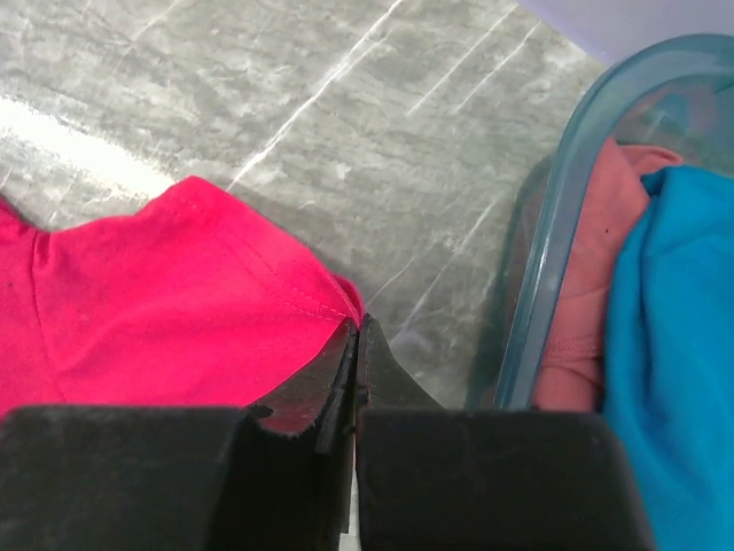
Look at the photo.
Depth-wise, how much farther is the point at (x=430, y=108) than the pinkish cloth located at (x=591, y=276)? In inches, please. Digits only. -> 1.6
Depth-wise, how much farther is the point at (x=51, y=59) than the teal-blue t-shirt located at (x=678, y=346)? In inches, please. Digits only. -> 1.2
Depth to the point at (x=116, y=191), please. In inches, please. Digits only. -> 8.4
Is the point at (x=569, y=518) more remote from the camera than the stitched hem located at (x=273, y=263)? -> No.
